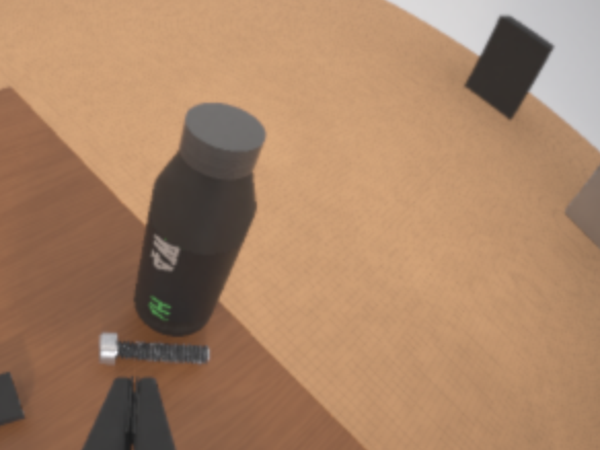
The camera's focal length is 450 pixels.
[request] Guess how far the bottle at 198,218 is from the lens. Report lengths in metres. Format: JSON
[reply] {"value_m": 0.16}
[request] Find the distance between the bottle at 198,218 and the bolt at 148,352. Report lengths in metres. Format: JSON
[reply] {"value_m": 0.08}
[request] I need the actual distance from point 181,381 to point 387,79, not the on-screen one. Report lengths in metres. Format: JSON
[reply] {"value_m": 2.48}
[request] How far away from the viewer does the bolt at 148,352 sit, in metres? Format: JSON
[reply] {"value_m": 0.19}
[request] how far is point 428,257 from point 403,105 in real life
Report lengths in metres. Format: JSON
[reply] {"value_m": 1.07}
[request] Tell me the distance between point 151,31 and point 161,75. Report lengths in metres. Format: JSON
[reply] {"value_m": 0.44}
